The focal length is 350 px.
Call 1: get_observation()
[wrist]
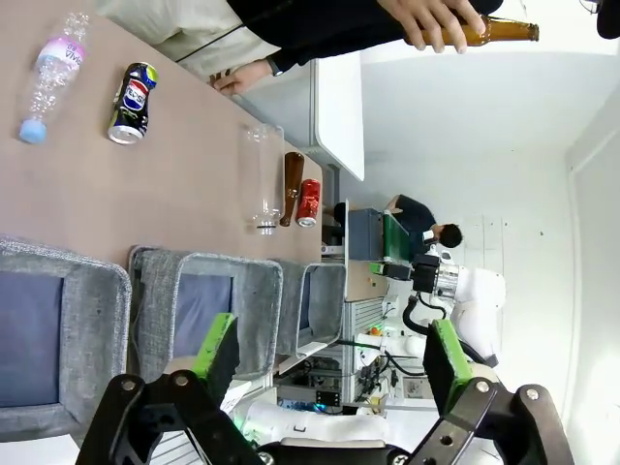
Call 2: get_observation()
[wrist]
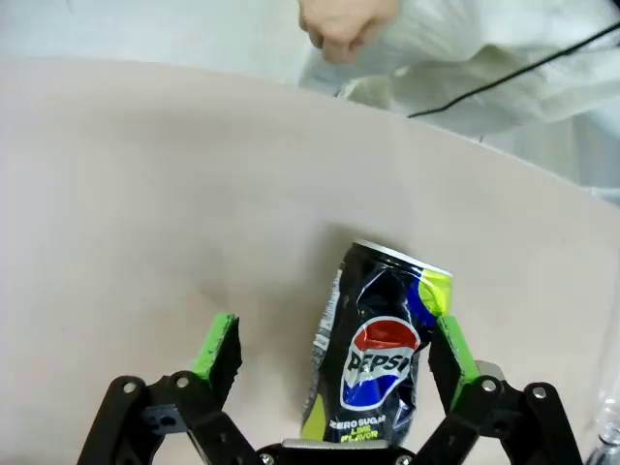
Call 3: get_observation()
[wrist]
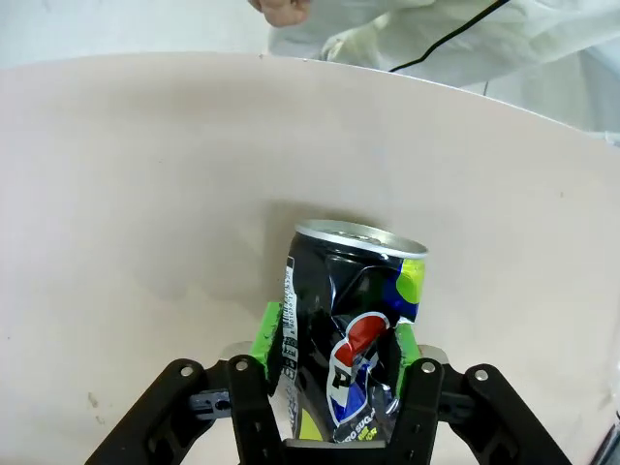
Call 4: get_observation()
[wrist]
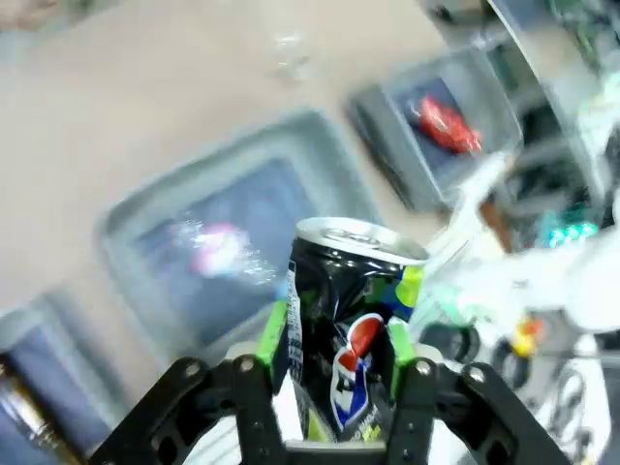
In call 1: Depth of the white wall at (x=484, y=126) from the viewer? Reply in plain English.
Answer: The white wall at (x=484, y=126) has a depth from the camera of 2.48 metres.
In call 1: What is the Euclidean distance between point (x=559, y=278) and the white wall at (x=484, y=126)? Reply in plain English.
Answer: The distance from point (x=559, y=278) to the white wall at (x=484, y=126) is 1.54 metres.
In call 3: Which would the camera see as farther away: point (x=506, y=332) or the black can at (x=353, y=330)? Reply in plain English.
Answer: Of point (x=506, y=332) and the black can at (x=353, y=330), the one sitting further away is point (x=506, y=332).
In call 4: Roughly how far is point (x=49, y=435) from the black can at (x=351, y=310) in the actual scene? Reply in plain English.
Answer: The distance separating point (x=49, y=435) and the black can at (x=351, y=310) is roughly 0.42 metres.
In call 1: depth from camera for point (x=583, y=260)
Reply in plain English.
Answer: Measured from the camera, point (x=583, y=260) is 2.40 metres away.
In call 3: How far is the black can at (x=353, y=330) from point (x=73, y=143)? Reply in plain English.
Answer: A string stretched from the black can at (x=353, y=330) to point (x=73, y=143) would measure 0.14 metres.
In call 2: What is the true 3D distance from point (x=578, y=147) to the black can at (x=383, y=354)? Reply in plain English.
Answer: A string stretched from point (x=578, y=147) to the black can at (x=383, y=354) would measure 1.85 metres.
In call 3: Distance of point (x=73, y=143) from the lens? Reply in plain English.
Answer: The photo places point (x=73, y=143) at a depth of 0.13 metres.
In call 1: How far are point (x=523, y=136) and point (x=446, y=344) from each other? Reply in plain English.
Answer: From point (x=523, y=136) to point (x=446, y=344) it is 3.09 metres.
